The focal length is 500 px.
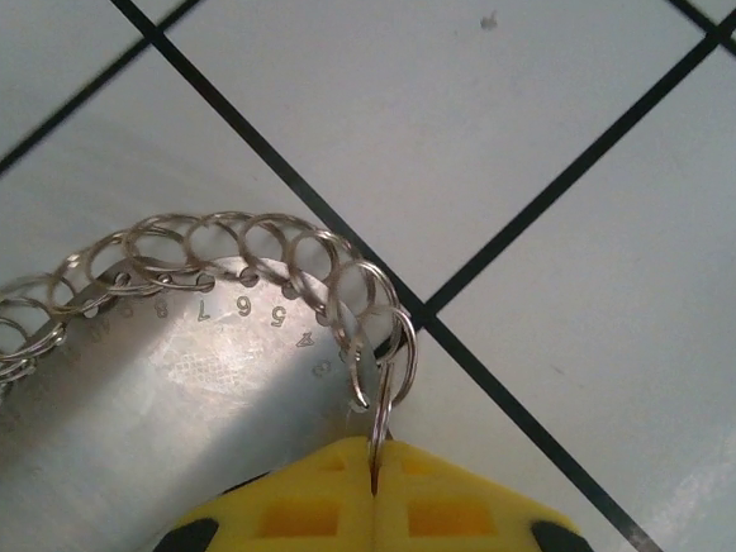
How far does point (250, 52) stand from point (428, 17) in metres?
0.046

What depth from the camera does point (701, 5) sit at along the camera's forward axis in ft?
0.407

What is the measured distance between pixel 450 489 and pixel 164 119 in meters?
0.109

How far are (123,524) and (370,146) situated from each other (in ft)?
0.344

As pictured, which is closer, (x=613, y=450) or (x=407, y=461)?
(x=407, y=461)

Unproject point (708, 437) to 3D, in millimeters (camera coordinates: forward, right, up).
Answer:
(109, 75, -35)

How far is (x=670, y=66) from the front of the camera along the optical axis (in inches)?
4.80

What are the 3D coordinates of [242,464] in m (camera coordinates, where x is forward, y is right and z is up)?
(0.111, -0.028, -0.042)

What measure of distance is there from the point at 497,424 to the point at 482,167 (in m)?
0.060

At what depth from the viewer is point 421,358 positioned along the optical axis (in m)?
0.114

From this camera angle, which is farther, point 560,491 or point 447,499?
point 560,491

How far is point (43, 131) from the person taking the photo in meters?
0.127

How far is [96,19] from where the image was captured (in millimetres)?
131

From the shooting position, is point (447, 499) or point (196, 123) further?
point (196, 123)

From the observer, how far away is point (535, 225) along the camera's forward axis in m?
0.118

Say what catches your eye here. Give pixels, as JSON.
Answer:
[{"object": "keyring", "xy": [381, 415]}]

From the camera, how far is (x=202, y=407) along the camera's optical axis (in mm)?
114

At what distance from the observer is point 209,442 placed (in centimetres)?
11.3
